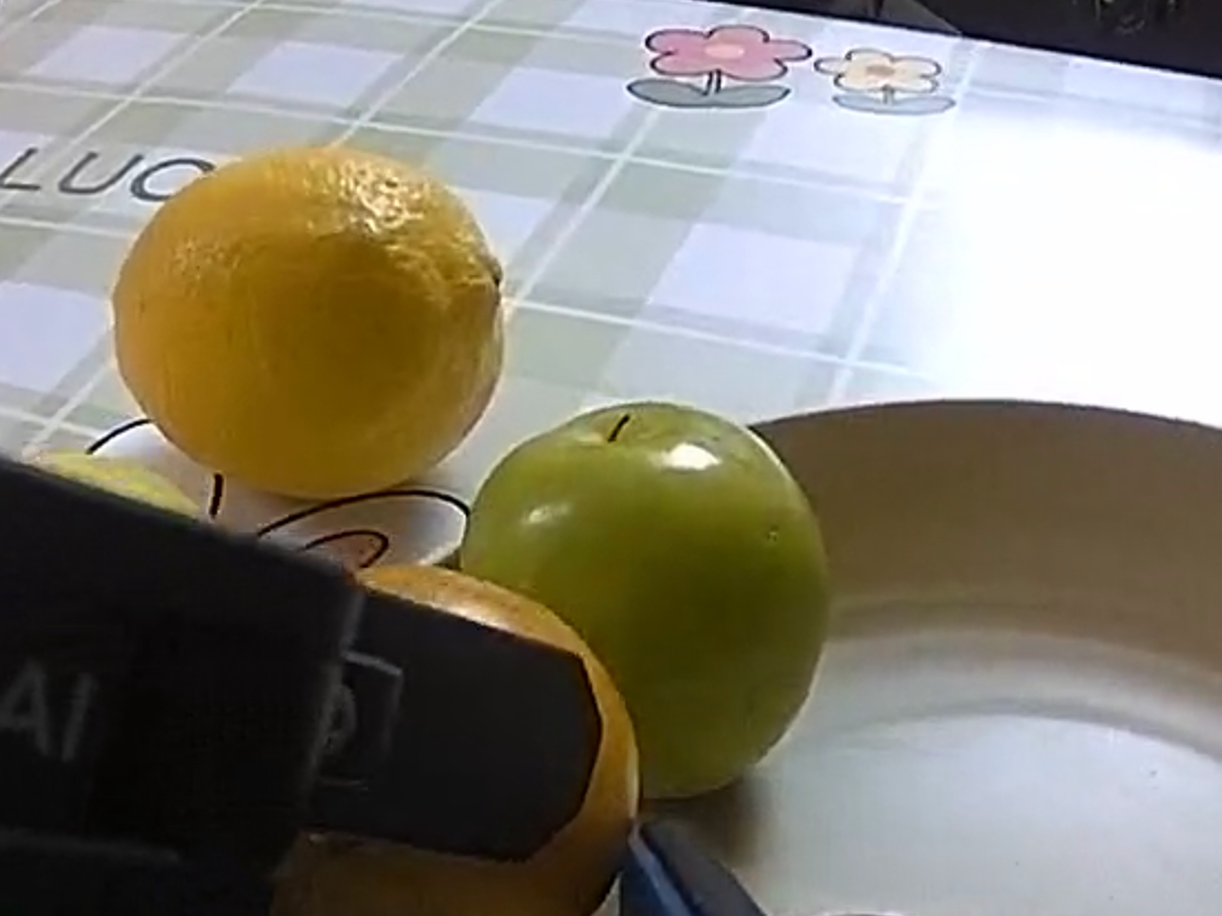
> How wide must the gripper open to fit around the yellow lemon at (307, 316)?
0.061 metres
